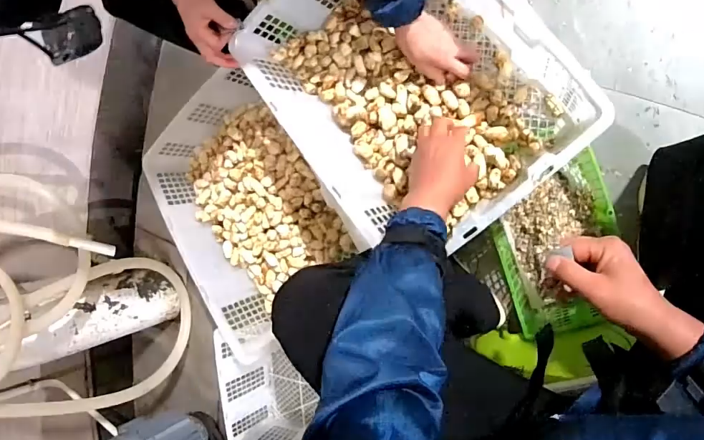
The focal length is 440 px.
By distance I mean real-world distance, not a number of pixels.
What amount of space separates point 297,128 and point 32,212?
40.32 inches

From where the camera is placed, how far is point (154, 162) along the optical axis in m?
0.888

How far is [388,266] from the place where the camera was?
0.417 m

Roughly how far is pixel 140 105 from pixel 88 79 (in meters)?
0.212

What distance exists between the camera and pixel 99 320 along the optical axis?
95.5 cm

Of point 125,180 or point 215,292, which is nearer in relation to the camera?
point 215,292

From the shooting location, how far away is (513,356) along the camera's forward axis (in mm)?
701

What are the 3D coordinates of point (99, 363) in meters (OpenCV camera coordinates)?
(-1.032, 0.591, 1.514)

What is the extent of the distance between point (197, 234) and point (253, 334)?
23.9 cm

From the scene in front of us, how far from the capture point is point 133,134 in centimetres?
136.6

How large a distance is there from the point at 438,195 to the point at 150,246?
1123 mm

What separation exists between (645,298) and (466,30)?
516mm

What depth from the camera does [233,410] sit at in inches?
40.25

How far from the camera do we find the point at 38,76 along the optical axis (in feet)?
3.329

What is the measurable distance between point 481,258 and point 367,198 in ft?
1.150

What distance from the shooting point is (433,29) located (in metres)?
0.579

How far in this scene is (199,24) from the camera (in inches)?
23.18

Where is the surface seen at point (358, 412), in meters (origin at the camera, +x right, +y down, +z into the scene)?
(0.005, 0.153, 0.327)

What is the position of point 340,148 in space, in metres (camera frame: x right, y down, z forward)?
(-0.018, -0.110, 0.677)
